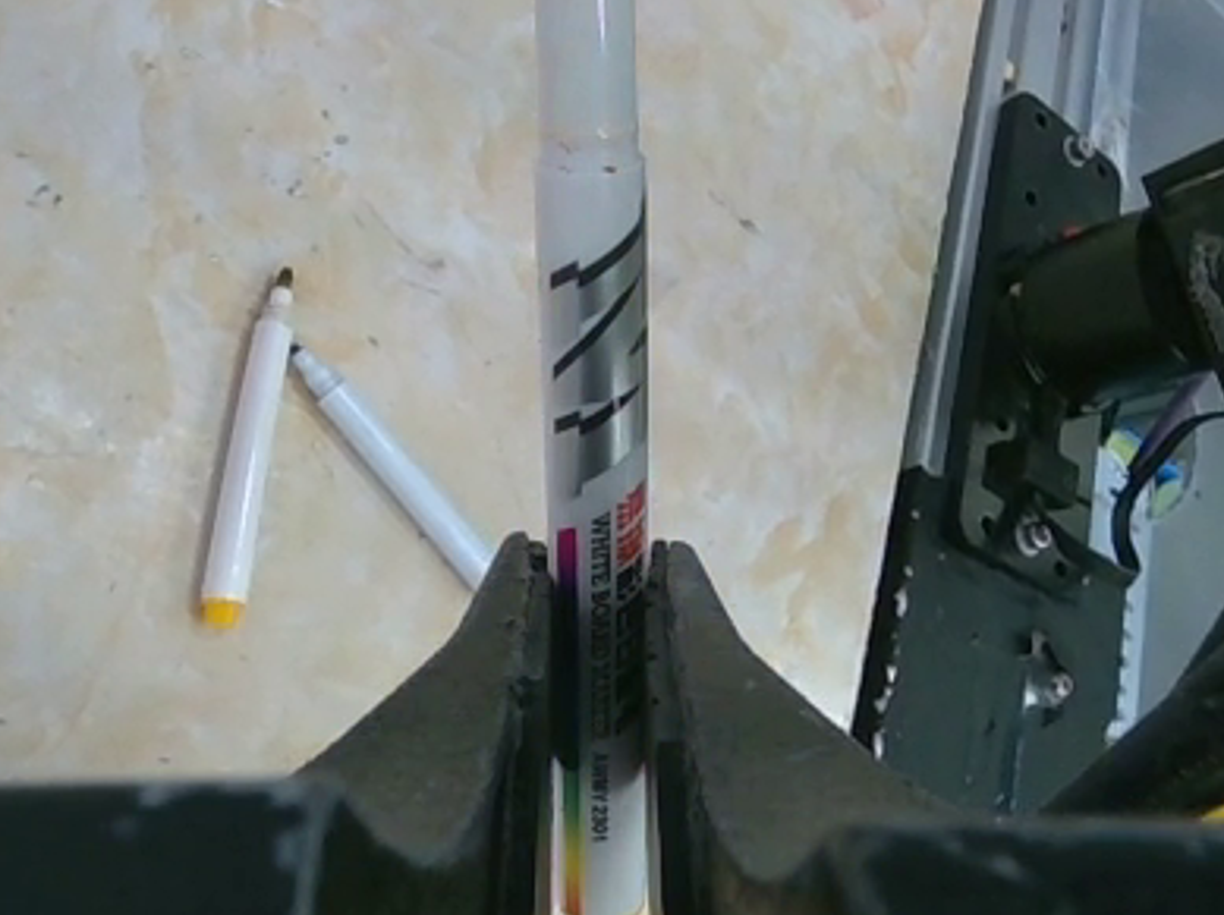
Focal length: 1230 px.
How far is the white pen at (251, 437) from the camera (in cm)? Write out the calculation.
Actual span ≈ 8.7 cm
Endpoints: (218, 627), (280, 271)
Apparent span = √((280 - 218)² + (627 - 271)²) = 361 px
Distance from the camera = focal length · actual span / apparent span = 1230 · 8.7 / 361 = 29.6 cm
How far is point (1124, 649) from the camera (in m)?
0.46
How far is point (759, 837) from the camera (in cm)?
6.9
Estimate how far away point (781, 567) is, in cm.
37.8
